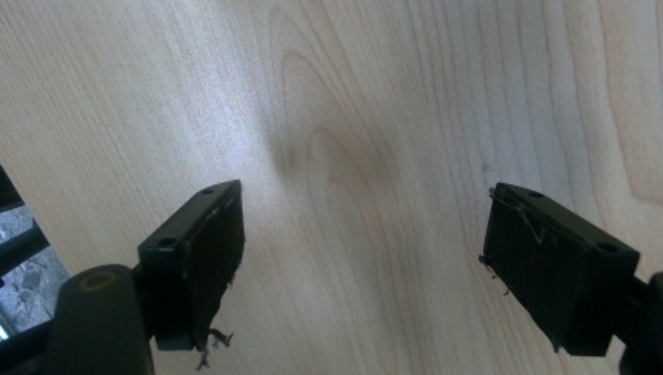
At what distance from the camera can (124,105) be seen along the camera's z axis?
131mm

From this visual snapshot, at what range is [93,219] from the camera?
14.4cm

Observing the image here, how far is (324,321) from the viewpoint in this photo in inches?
6.26

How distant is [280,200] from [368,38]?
72 millimetres

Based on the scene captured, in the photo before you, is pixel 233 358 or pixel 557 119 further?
pixel 233 358

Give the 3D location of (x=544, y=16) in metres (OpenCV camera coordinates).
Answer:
(0.078, -0.063, 0.124)

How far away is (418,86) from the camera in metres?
0.130

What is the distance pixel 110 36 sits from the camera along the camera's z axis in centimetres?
12.4

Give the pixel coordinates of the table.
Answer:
[376, 117]

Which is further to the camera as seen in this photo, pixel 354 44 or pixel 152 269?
pixel 354 44

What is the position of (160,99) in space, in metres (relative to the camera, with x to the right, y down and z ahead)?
(-0.066, -0.034, 0.131)

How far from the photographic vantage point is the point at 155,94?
0.130 m

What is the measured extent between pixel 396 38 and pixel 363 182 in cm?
5.6

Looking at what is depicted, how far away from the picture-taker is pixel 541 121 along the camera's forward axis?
0.134 meters

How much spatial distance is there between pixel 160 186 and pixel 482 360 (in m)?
0.171

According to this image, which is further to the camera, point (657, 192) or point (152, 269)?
point (657, 192)

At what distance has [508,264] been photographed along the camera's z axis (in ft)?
0.293

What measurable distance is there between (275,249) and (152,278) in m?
0.084
